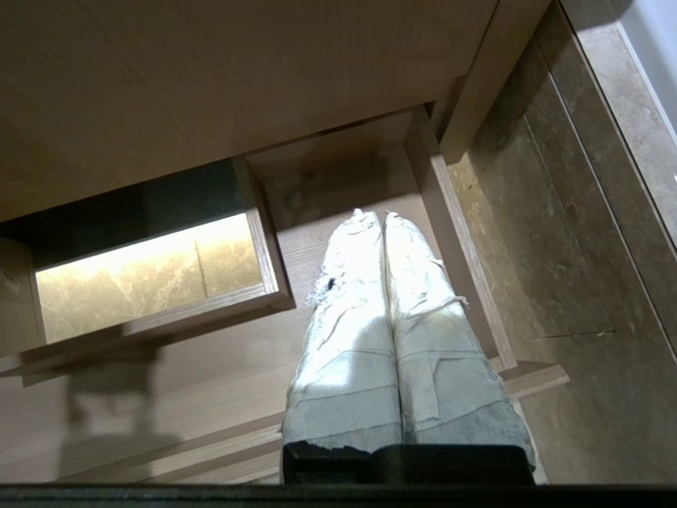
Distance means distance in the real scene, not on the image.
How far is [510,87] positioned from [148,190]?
59.1 cm

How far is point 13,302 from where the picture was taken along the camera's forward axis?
67.4 cm

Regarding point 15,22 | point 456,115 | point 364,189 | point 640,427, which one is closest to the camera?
point 15,22

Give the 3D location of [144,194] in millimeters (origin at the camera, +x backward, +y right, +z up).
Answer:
(-780, -334, 102)

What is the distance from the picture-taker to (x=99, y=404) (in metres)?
0.682

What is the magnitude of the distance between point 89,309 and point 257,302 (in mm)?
314

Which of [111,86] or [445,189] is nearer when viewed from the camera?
[111,86]

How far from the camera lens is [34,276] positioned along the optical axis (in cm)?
74.2

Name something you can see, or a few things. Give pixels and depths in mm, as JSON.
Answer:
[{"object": "drawer", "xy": [205, 382], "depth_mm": 686}]

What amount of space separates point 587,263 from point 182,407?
588mm

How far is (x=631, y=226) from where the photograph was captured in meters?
0.434

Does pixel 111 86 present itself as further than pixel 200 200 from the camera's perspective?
No

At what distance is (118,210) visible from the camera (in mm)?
773

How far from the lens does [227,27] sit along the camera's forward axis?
33.7 cm

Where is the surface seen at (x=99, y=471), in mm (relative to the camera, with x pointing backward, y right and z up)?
(-650, -346, -313)

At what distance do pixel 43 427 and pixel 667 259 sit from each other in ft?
2.712

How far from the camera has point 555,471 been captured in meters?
0.824

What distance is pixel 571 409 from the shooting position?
68.0 cm
